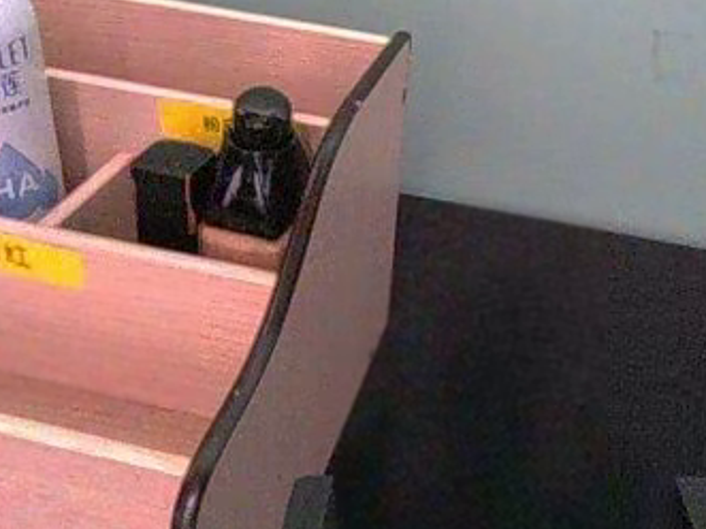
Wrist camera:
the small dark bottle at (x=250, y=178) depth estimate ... 24.9 cm
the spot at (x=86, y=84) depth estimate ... 29.3 cm
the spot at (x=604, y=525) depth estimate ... 29.8 cm
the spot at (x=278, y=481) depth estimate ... 25.5 cm
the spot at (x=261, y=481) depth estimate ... 23.9 cm
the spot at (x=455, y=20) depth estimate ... 42.5 cm
